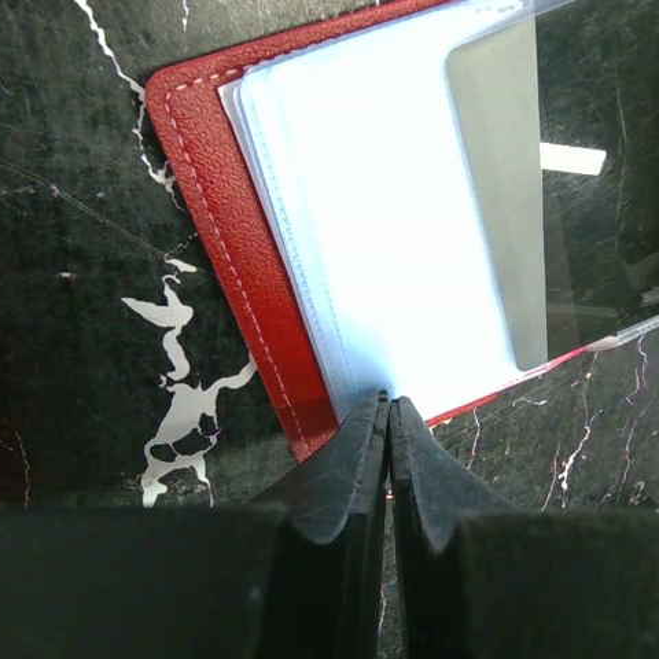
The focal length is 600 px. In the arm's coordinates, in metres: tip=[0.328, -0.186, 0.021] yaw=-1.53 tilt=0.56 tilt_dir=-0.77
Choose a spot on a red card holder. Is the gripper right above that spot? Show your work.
Red card holder: pixel (190, 120)
Where the gripper would land: (384, 403)
Error right in the image ≈ -0.036 m
Error up in the image ≈ 0.071 m
Image right, in the arm's axes = (cos(yaw), sin(yaw)) = (cos(-1.53), sin(-1.53)) = (0.041, -0.999)
Image up, in the arm's axes = (-sin(yaw), cos(yaw)) = (0.999, 0.041)
Move = error right · image right + error up · image up = -0.036 · (0.041, -0.999) + 0.071 · (0.999, 0.041) = (0.069, 0.039) m
New position = tip + move = (0.328, -0.186) + (0.069, 0.039) = (0.397, -0.147) m
Distance to move = √(0.069² + 0.039²) = 0.079 m
Lined up (within 0.02 m)? 0.079 ≥ 0.02, so no
